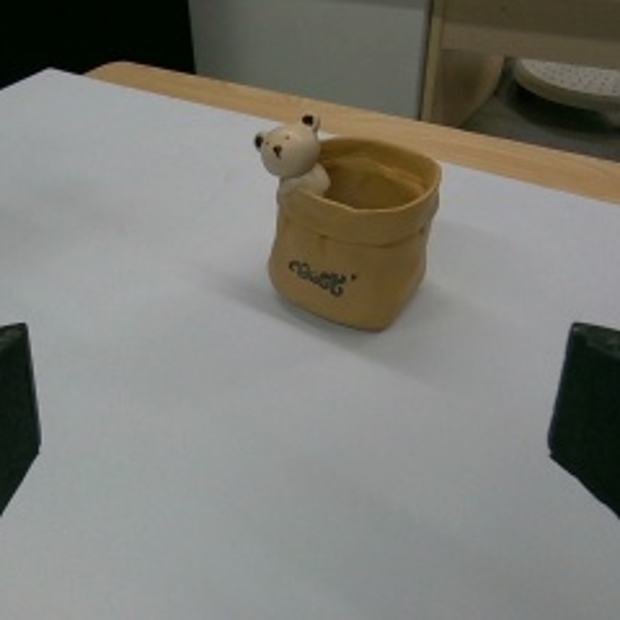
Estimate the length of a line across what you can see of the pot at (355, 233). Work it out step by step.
Physical span ≈ 9.5 cm
Edges: (304, 309), (362, 138)
Span in pixels = sqrt((362 - 304)^2 + (309 - 138)^2) = 181 px
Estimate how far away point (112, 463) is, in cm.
25.1
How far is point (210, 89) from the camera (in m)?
0.617
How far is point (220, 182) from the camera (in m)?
0.427
